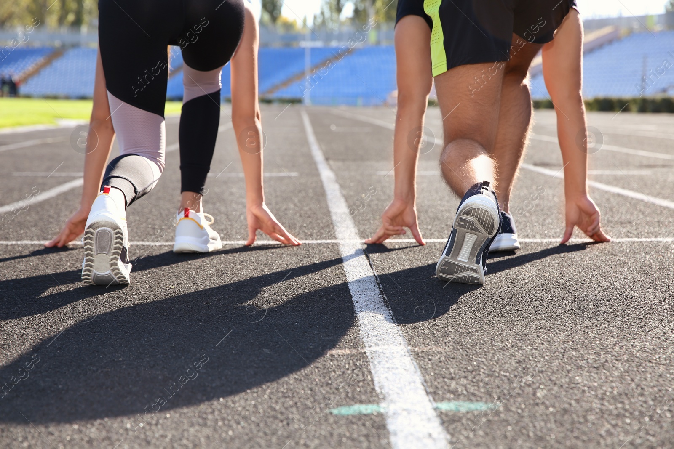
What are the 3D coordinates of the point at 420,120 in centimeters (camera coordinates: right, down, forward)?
(38, -47, 266)

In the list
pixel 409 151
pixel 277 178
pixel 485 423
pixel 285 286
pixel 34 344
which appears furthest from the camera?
pixel 277 178

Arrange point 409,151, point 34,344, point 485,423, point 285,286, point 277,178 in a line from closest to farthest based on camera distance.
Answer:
point 485,423 → point 34,344 → point 285,286 → point 409,151 → point 277,178

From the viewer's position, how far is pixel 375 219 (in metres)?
3.50

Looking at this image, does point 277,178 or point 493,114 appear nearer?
point 493,114

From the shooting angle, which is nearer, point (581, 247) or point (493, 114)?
point (493, 114)

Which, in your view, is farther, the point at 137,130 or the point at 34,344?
the point at 137,130

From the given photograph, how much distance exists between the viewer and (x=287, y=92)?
52.5 metres

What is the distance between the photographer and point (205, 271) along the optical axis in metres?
2.42

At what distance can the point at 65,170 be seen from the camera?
5898mm

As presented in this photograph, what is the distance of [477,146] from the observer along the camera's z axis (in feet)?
7.27

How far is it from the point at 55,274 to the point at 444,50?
1.75m

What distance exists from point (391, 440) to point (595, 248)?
6.36ft

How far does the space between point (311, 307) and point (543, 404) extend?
2.81 feet

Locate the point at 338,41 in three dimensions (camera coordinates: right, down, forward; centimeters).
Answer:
(19, -1804, 5806)

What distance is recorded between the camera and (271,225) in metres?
2.69

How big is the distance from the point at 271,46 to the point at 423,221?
5995 cm

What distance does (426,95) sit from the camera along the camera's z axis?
2676 mm

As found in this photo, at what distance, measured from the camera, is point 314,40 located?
196ft

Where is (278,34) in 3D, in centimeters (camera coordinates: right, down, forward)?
(-579, -1890, 5856)

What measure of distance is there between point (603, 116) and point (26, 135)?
19629 millimetres

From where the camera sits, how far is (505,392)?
135 cm

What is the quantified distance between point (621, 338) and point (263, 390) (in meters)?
1.03
